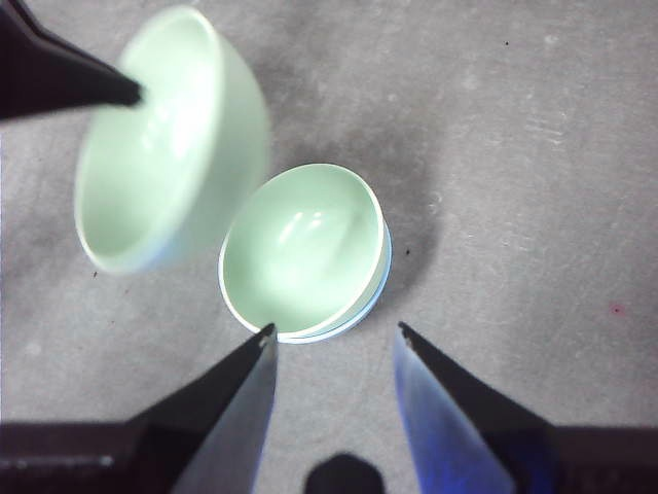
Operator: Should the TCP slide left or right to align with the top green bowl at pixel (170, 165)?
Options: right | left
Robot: left
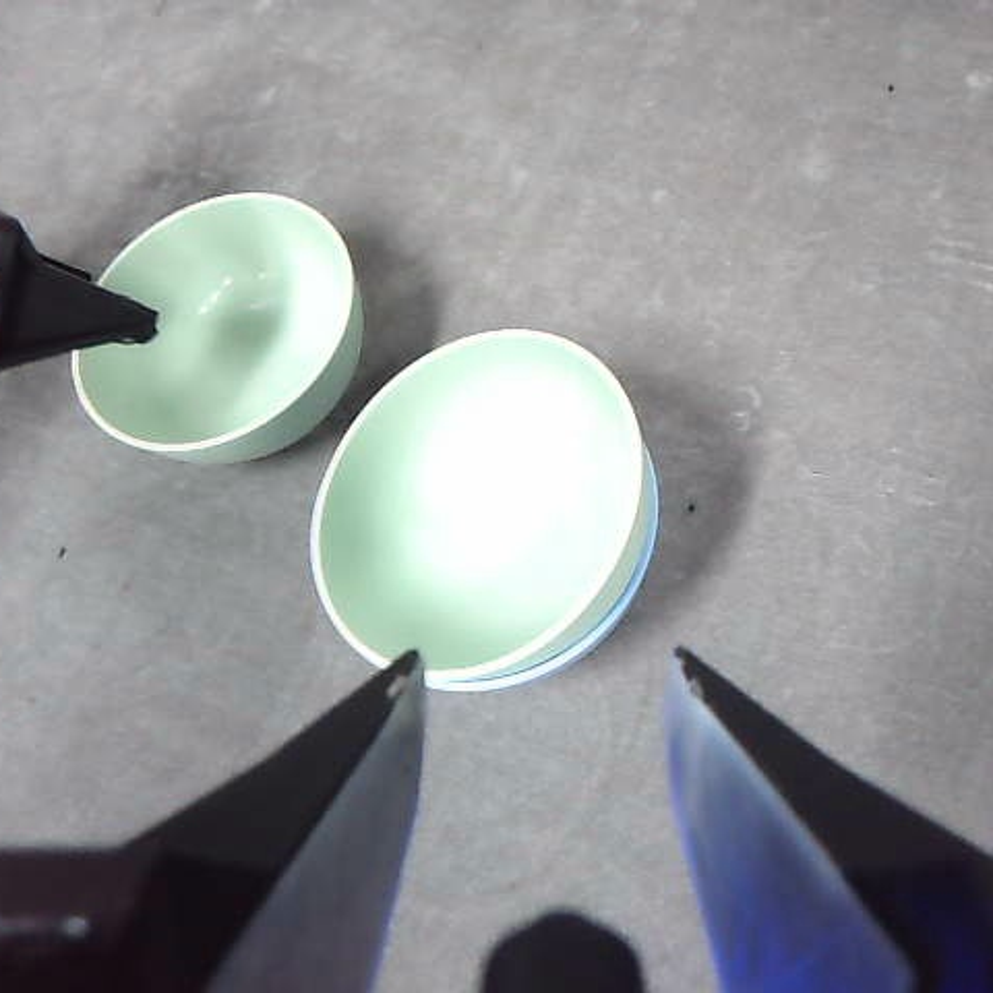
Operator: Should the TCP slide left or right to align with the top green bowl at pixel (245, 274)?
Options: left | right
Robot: left
